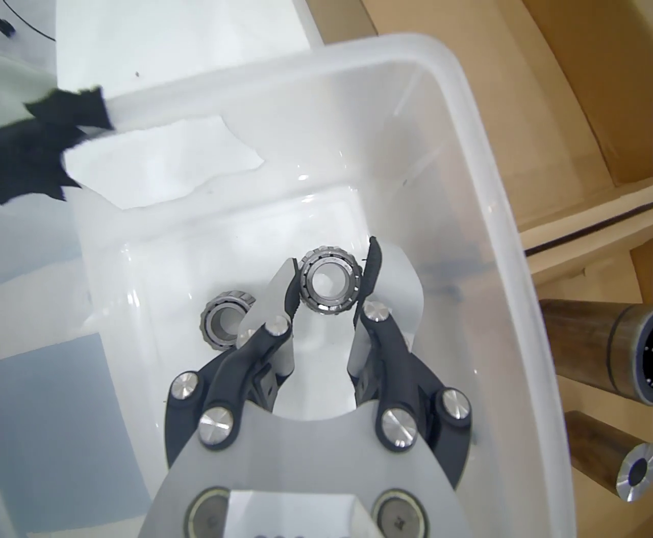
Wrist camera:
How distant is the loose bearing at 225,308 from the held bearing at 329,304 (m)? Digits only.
0.069
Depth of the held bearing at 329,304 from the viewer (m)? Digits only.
0.123
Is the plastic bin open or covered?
Open at the top.
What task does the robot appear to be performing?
Picking up a roller bearing.
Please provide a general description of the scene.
A two-fingered gripper reaches into a translucent white plastic bin, with one metal roller bearing between its fingers and another lying nearby. Outside the bin, brown cardboard and two metal cylinders are visible on the right. Torn black material can be seen on the left.
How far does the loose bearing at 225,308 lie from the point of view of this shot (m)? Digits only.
0.151
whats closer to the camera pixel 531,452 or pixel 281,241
pixel 531,452
